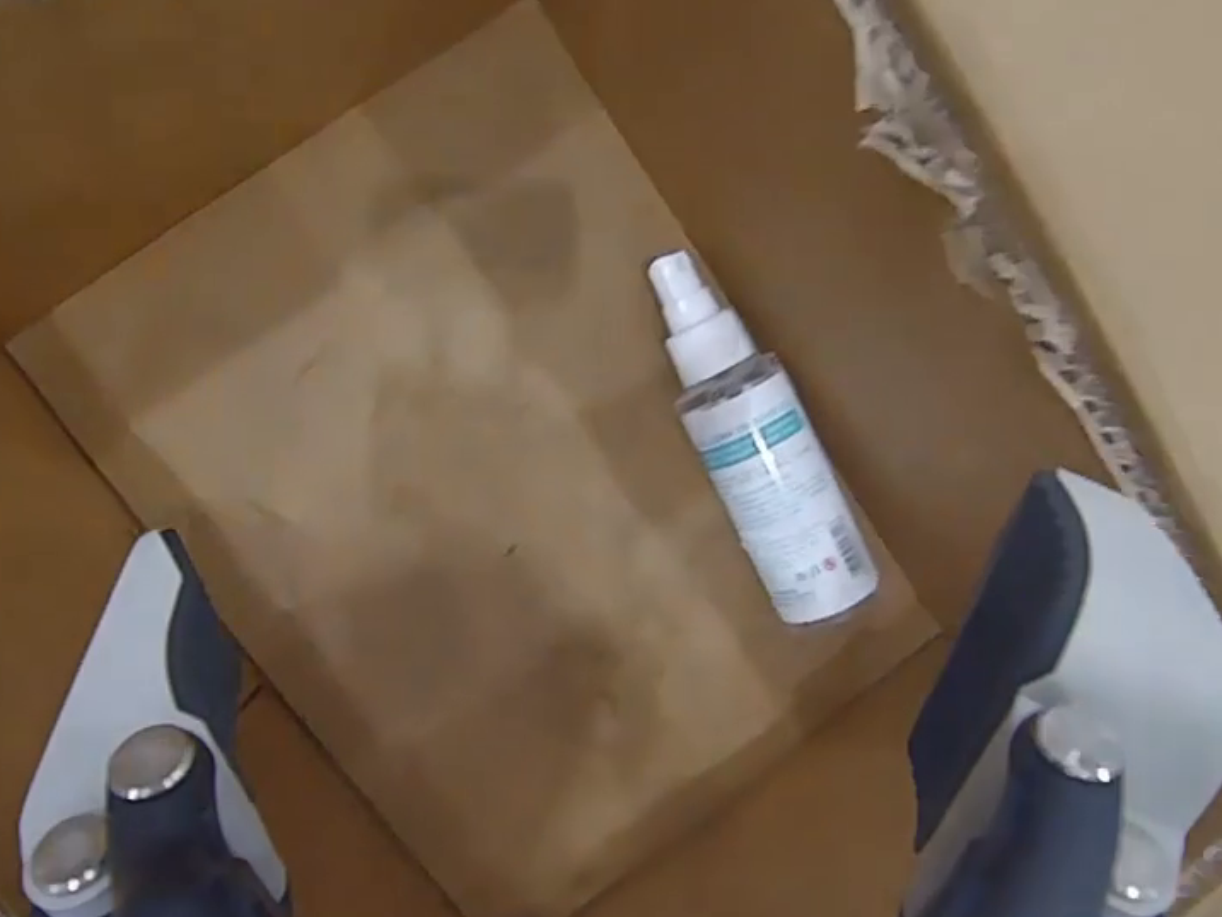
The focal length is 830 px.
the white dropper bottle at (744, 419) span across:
0.04 meters.
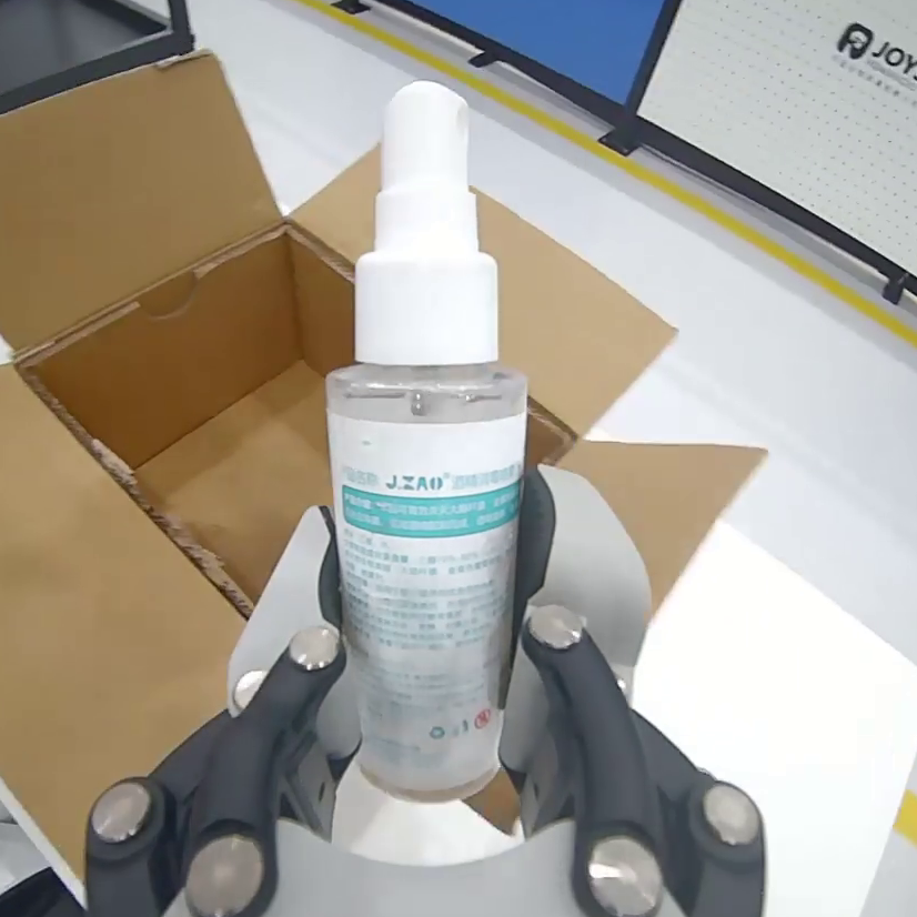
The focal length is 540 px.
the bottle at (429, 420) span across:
0.04 meters.
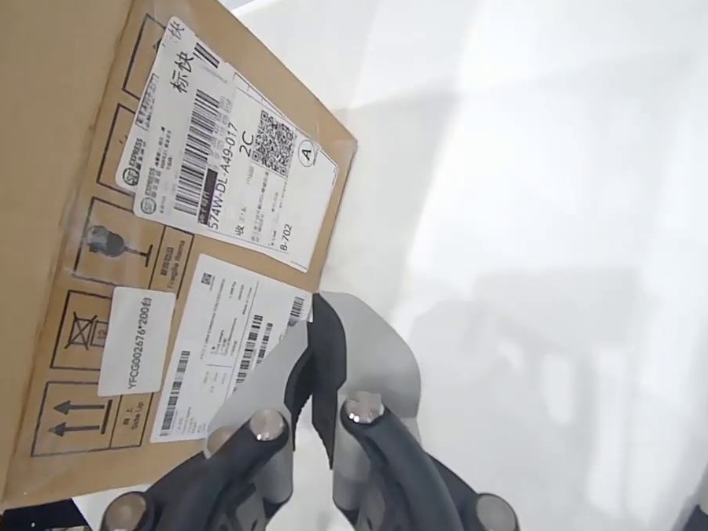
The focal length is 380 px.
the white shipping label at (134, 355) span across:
0.03 meters.
